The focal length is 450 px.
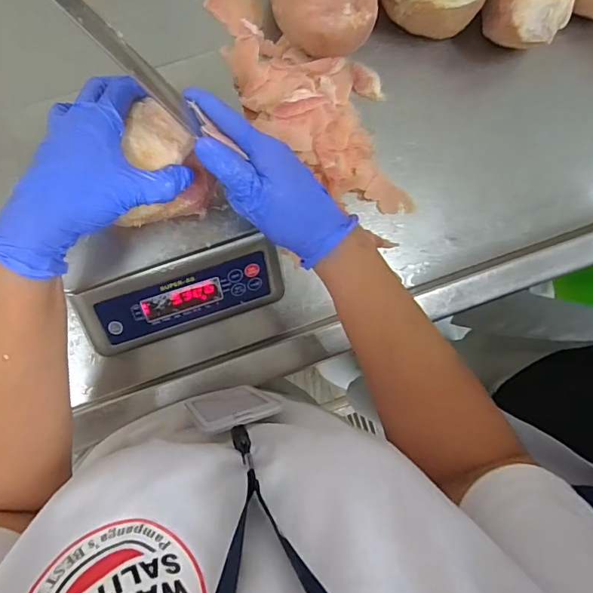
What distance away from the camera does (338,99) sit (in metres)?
0.58

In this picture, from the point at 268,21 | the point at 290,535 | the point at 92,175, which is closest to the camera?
the point at 290,535

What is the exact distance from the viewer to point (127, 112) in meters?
0.32

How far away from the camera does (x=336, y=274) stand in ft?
1.17

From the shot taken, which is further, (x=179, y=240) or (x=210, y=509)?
(x=179, y=240)

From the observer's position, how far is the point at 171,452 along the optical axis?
282 millimetres

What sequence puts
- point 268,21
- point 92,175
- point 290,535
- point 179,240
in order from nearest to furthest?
point 290,535
point 92,175
point 179,240
point 268,21

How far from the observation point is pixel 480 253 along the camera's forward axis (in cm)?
60.0

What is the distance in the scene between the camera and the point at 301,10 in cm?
50.2

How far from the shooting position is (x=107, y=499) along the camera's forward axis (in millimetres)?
239

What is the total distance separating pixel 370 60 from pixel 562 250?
33.5 cm

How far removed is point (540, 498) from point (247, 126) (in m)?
0.32

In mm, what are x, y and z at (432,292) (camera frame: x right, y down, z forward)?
(150, -7, 545)

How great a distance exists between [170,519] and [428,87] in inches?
23.70

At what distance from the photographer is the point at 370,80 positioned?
587 millimetres

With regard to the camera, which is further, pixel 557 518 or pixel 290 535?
pixel 557 518

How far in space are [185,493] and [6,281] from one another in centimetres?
16.9

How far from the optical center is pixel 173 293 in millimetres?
468

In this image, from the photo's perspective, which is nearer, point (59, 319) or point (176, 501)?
point (176, 501)

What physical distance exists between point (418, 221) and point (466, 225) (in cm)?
6.0

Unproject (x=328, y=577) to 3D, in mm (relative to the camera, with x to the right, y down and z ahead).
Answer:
(12, 121, 209)

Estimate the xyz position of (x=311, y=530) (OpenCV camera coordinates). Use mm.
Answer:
(6, 114, 233)

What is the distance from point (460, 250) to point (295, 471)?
16.15 inches
